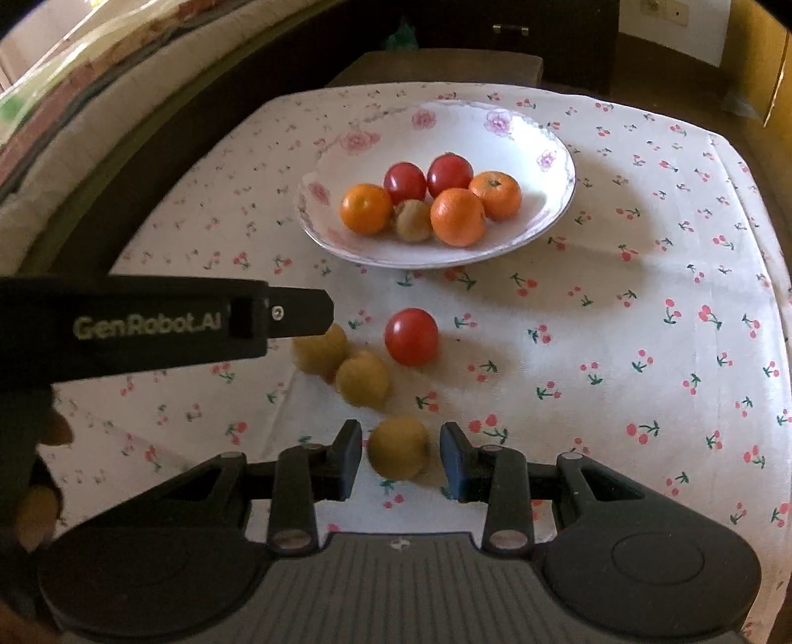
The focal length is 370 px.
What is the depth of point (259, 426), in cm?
19.4
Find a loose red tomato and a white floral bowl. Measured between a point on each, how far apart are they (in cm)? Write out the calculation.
Loose red tomato: pixel (411, 337), depth ≈ 17.9 cm
White floral bowl: pixel (560, 149), depth ≈ 20.8 cm
Gap in the image plane ≈ 16.5 cm
Depth gap = 20.8 − 17.9 = 2.9 cm
Total distance = √(gap in the image plane² + depth gap²) = √(16.5² + 2.9²) = 16.8 cm
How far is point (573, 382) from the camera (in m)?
0.173
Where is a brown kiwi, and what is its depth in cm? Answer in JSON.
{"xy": [397, 447], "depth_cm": 13.9}
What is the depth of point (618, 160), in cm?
23.9
